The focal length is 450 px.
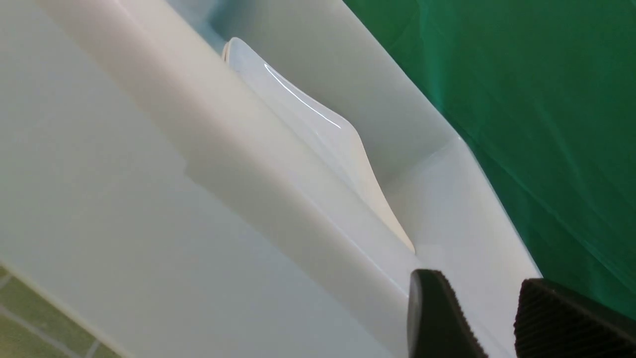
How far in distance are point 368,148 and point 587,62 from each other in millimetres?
309

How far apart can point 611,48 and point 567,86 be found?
67mm

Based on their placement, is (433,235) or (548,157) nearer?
(433,235)

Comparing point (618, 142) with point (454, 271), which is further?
point (618, 142)

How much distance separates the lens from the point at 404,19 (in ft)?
1.893

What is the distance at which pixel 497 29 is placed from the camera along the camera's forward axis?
0.580 metres

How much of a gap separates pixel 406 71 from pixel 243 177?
0.541 meters

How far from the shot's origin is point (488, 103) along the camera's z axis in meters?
0.623

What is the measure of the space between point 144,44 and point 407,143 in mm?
505

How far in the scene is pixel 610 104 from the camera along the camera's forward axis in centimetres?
60.8

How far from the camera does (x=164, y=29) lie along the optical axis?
9.5 cm

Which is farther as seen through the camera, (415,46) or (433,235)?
(415,46)

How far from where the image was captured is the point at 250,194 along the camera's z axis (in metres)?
0.106

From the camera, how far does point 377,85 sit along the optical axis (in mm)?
549

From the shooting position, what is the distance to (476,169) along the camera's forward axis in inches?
19.65

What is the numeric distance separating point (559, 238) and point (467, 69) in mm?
328

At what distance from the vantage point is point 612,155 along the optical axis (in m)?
0.636

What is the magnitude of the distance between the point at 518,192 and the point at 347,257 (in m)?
0.653

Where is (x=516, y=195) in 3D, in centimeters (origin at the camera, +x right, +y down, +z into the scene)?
(30.3, 1.6, 69.7)

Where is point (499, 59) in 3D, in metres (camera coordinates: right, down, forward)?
(0.237, -0.165, 0.596)

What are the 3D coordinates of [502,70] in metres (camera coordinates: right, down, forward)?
(0.244, -0.152, 0.602)
